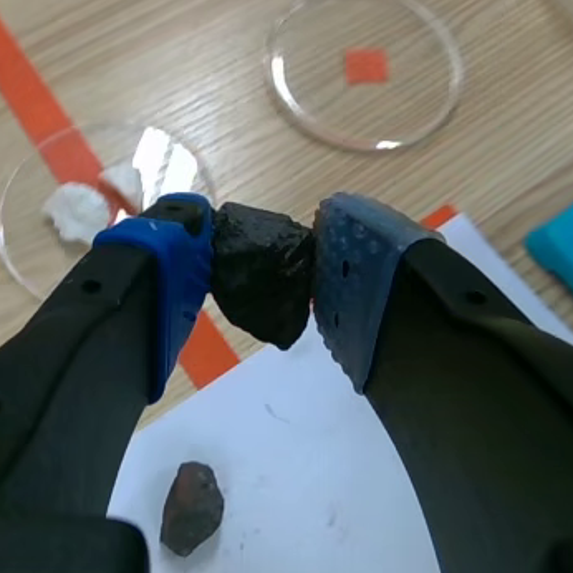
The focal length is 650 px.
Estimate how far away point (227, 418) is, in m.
0.24
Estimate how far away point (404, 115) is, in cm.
29.7
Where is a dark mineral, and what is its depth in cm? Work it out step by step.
Pixel: (262, 250)
Edge pixels: (212, 271), (310, 281)
Span in the image = sqrt((310 - 212)^2 + (281 - 271)^2) = 99 px
Physical span ≈ 2.3 cm
Depth = focal length * physical span / span in the image = 650 * 2.3 / 99 = 15.1 cm
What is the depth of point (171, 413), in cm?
23.8
